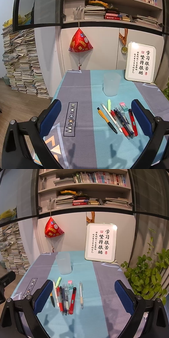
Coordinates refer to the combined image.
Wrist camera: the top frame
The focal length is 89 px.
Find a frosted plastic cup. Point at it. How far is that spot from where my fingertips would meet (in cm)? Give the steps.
Where the fingertips would meet: at (97, 98), depth ≈ 13.1 cm
Frosted plastic cup: at (111, 84), depth ≈ 37.1 cm
Ahead = object depth − fingertip depth = 37.1 − 13.1 = 24.0 cm
Right of the fingertips ≈ 5.8 cm
Down from the fingertips ≈ 0.4 cm
Distance = √(ahead² + right² + down²) = √(24.0² + 5.8² + 0.4²) = 24.7 cm
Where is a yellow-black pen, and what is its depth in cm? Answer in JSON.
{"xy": [106, 120], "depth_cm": 28.8}
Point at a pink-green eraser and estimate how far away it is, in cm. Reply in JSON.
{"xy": [123, 105], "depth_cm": 34.2}
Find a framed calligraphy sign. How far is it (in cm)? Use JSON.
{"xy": [140, 62], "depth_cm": 49.7}
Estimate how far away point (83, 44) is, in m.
0.626
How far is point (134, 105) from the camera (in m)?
0.100
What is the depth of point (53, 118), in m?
0.083
